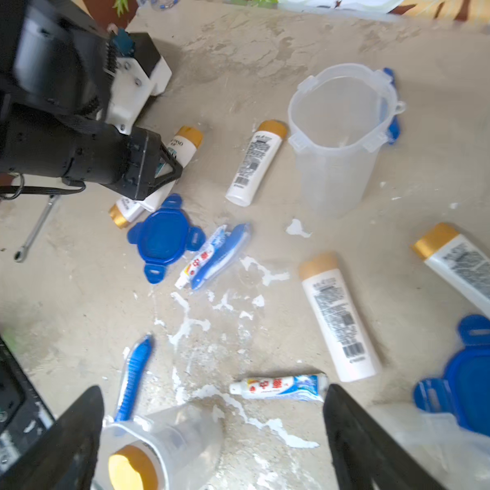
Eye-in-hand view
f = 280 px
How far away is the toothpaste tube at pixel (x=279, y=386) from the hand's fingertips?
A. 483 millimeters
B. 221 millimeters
B
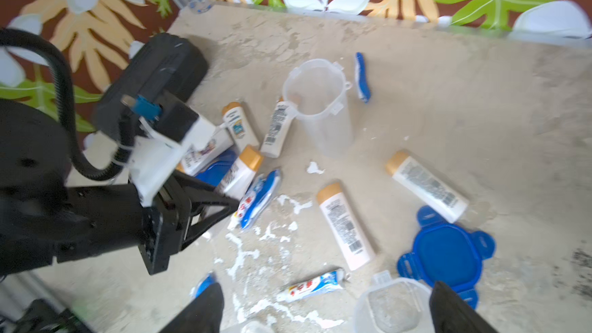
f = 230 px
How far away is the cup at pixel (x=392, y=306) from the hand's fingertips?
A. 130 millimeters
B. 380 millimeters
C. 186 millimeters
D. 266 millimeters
D
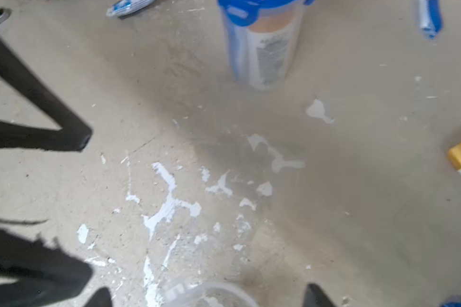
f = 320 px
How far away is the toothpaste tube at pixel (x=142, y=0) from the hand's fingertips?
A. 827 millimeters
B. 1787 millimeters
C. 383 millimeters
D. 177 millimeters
C
